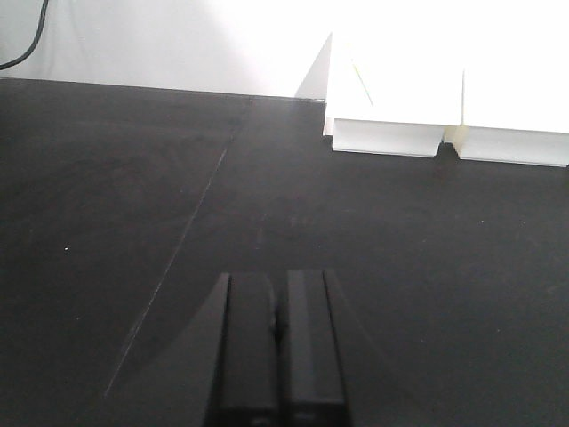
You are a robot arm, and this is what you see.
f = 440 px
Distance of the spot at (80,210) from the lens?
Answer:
43 centimeters
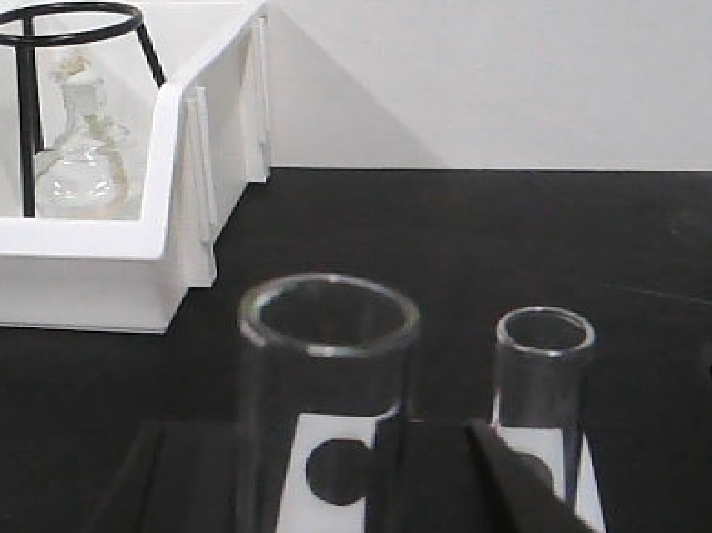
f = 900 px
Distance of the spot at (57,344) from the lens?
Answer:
42 centimeters
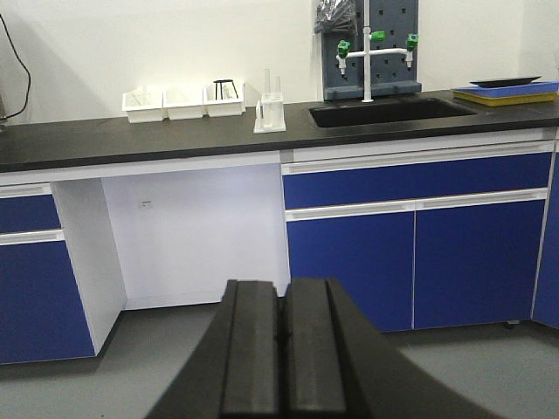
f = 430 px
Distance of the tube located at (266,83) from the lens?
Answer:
146 centimeters
